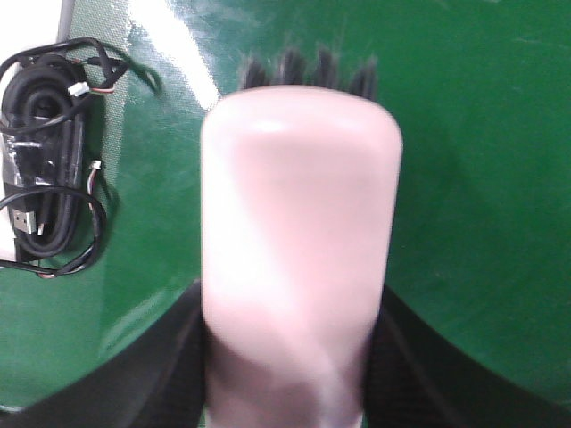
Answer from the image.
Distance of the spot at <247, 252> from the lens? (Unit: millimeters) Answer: About 93 mm.
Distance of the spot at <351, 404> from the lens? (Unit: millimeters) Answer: About 106 mm.
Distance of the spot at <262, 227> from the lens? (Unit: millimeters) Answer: About 91 mm.
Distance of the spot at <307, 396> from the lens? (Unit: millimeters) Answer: About 103 mm.
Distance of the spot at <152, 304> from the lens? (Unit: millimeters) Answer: About 264 mm.
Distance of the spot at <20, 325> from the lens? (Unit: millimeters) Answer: About 272 mm.
